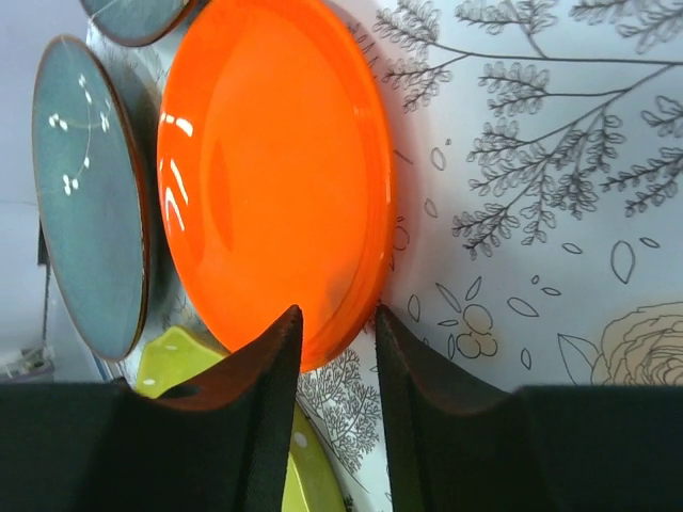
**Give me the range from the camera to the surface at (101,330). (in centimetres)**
Around 31.0 cm

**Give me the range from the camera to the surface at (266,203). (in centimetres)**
Around 17.9 cm

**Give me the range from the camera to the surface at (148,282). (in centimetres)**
Around 22.6 cm

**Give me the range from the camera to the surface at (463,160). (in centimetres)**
Around 12.2 cm

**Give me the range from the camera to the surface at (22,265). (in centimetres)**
Around 49.5 cm

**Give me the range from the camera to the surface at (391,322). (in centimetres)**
Around 12.2 cm

